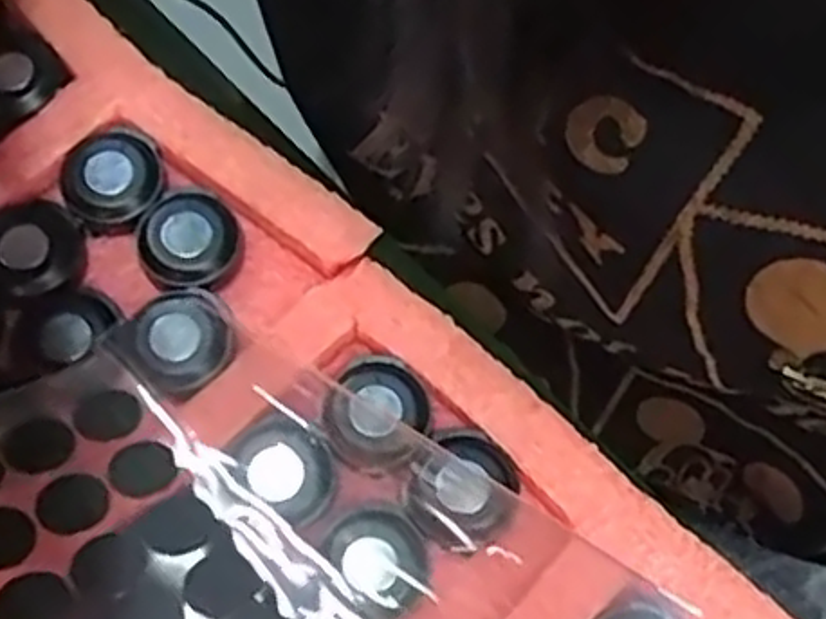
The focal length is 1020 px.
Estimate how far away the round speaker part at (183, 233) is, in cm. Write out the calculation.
Opposite edges: (137, 240), (242, 241)
Physical size ≈ 3.0 cm
Size in the image = sqrt((242 - 137)^2 + (241 - 240)^2) = 105 px
Depth = focal length * physical size / size in the image = 1020 * 3.0 / 105 = 29.1 cm
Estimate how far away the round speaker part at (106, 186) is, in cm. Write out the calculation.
Opposite edges: (59, 177), (166, 177)
Physical size ≈ 3.1 cm
Size in the image = 166 - 59 = 107 px
Depth = focal length * physical size / size in the image = 1020 * 3.1 / 107 = 29.6 cm
